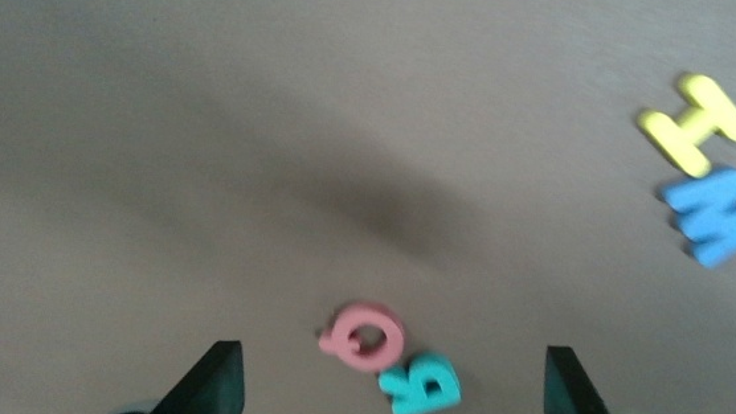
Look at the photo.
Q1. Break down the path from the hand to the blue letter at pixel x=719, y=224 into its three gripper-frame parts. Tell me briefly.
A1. It's 13.0 cm right, 3.8 cm up and 4.9 cm forward.

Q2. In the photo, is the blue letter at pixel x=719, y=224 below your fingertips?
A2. No.

